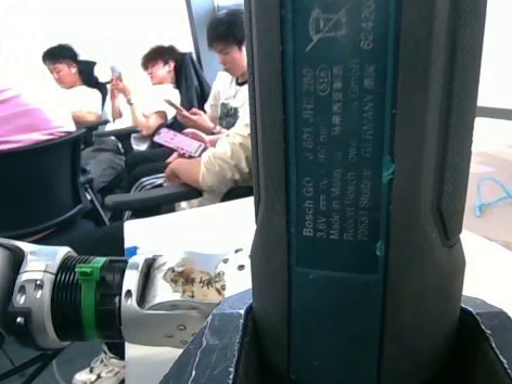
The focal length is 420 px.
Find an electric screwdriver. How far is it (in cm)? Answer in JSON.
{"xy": [365, 80], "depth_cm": 5.7}
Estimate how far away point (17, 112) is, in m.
1.280
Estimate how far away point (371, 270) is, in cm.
6.2
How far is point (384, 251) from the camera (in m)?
0.061
